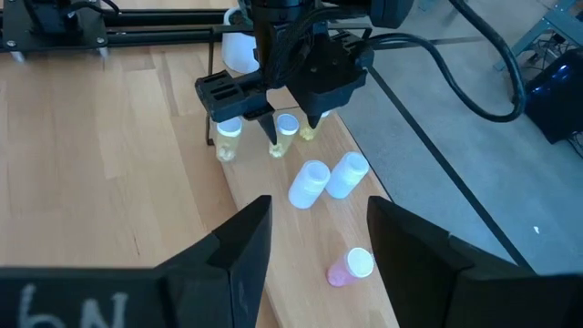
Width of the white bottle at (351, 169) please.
33 millimeters
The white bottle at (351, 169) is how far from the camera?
334 millimeters
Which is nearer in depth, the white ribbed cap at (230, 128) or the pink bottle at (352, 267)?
the pink bottle
